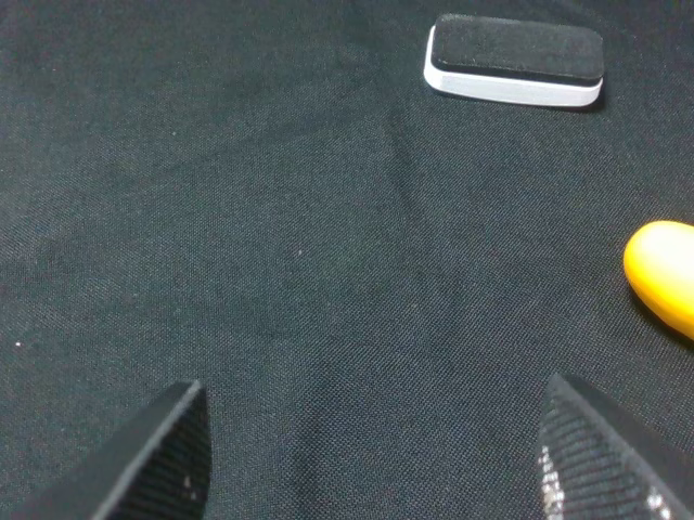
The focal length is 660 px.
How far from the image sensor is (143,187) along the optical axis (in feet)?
1.475

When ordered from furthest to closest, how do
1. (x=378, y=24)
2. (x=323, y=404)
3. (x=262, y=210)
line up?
(x=378, y=24)
(x=262, y=210)
(x=323, y=404)

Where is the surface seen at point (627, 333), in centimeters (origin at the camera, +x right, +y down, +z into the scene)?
(17.0, 4.6, 40.1)

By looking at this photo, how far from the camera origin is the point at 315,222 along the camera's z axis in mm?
438

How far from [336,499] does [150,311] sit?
0.157m

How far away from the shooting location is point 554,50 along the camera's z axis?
481mm

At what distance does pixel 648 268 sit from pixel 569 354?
2.63 inches

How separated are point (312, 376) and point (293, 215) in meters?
0.115

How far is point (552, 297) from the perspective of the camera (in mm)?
413

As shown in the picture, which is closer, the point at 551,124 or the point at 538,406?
the point at 538,406

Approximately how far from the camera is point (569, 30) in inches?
19.39

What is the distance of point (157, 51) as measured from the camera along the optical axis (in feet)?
1.706

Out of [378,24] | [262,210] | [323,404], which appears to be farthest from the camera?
[378,24]

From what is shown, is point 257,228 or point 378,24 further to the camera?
point 378,24

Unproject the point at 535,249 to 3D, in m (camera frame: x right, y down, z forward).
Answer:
(0.123, -0.005, 0.431)

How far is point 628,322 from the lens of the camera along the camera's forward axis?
0.405 m

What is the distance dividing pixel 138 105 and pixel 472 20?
0.839 ft

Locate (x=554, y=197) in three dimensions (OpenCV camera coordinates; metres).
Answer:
(0.143, -0.041, 0.453)

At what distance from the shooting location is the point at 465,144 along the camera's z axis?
1.565 feet

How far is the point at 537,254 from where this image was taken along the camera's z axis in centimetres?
43.0

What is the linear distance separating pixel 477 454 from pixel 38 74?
416mm

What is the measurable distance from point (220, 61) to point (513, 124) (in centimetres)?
22.9

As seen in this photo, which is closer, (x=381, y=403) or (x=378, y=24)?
(x=381, y=403)
